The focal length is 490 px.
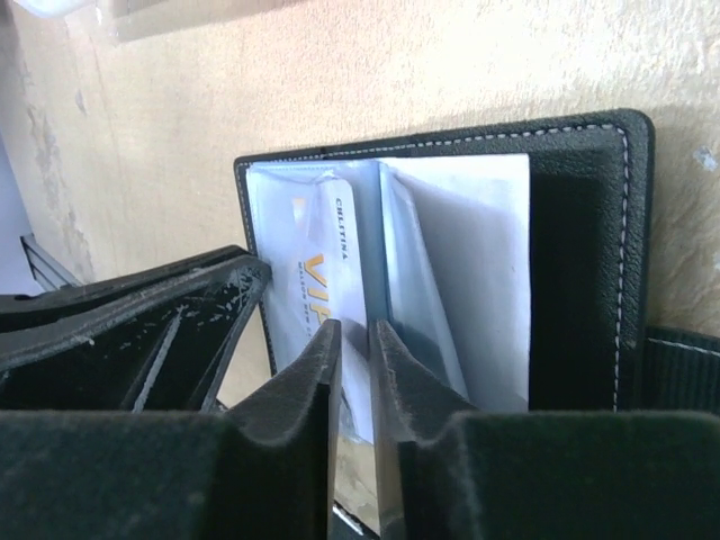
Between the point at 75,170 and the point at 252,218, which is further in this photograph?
the point at 75,170

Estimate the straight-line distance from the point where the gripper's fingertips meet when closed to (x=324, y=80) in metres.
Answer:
0.08

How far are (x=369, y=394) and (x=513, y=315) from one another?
0.06 m

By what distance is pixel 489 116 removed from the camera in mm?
117

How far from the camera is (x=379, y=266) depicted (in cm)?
14.2

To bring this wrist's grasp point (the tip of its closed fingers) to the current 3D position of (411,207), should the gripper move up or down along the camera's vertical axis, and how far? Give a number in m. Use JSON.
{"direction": "up", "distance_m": 0.034}

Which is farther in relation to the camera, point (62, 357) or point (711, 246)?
point (62, 357)

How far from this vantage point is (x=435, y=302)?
13.0cm

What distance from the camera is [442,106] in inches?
4.92

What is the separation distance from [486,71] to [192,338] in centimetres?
12.6

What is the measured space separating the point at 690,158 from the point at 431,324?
0.07 meters

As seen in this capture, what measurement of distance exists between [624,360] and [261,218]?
0.13 meters

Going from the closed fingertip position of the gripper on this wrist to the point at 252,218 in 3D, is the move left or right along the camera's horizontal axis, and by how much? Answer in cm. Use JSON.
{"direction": "left", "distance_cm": 4.1}

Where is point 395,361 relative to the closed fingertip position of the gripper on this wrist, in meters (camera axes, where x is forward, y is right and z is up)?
(-0.045, 0.009, -0.002)

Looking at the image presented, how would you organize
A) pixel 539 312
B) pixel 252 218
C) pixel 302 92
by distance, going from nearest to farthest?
1. pixel 539 312
2. pixel 302 92
3. pixel 252 218

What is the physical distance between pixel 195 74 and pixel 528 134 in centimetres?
15.8

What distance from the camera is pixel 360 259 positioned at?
0.14 metres

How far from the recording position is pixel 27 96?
0.42 meters

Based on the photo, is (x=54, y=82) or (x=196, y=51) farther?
(x=54, y=82)

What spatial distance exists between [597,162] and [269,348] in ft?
0.51

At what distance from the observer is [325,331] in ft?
0.42

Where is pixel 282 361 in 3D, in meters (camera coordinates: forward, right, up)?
(0.200, -0.032, -0.038)

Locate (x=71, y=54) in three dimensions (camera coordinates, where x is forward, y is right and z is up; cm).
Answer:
(31.2, -18.5, 13.8)

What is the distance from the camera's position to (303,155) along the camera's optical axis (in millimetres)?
169

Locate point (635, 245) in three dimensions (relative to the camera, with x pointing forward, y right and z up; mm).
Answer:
(94, 53, 5)

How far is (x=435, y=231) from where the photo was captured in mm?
126

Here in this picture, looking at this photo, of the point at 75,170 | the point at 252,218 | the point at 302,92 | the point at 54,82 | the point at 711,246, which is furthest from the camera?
the point at 75,170
